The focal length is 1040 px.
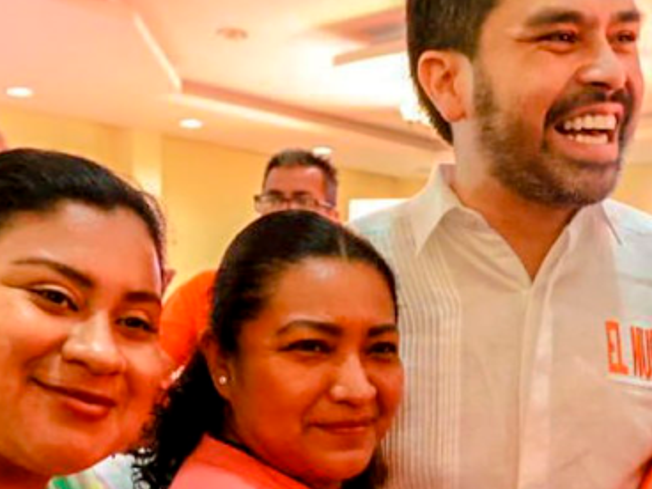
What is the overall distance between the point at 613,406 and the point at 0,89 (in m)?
6.39

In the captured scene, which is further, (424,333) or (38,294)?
(424,333)

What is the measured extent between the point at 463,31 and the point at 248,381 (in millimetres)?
630

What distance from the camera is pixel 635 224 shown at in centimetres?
177

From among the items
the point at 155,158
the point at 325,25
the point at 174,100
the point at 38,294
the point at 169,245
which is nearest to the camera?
the point at 38,294

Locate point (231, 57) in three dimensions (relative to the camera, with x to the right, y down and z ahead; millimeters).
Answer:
(-594, -1184, 6703)

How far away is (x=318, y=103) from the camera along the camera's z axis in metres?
8.04

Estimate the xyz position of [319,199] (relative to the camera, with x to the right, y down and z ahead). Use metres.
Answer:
(-0.02, -0.18, 4.07)

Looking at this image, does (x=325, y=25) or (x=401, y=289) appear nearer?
(x=401, y=289)

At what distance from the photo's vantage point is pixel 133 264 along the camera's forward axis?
130cm

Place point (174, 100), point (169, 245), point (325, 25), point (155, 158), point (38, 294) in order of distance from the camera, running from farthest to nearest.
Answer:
point (155, 158) > point (174, 100) > point (325, 25) > point (169, 245) > point (38, 294)

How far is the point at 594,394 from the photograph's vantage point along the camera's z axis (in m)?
1.59

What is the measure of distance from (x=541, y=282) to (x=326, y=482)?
46 cm

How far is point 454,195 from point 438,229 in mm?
64

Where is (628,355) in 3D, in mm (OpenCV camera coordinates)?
(482, 177, 1629)

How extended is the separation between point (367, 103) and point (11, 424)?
22.8ft

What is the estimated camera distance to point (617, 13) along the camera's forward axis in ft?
5.10

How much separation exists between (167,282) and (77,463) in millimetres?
305

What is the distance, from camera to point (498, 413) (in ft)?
5.26

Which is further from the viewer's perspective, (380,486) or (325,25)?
(325,25)

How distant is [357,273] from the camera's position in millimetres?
1545

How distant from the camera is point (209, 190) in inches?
375

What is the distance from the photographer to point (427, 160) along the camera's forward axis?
1009cm
